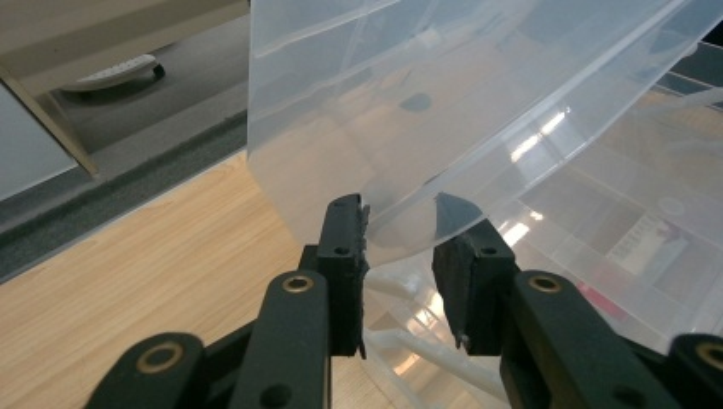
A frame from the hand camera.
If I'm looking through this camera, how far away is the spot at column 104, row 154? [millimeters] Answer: 1385
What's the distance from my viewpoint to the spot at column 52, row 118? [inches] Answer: 46.0
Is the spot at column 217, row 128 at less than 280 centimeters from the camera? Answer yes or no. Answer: Yes.
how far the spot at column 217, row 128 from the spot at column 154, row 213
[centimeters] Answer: 114.5
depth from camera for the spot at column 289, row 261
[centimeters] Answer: 36.8
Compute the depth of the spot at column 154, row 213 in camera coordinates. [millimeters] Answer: 419
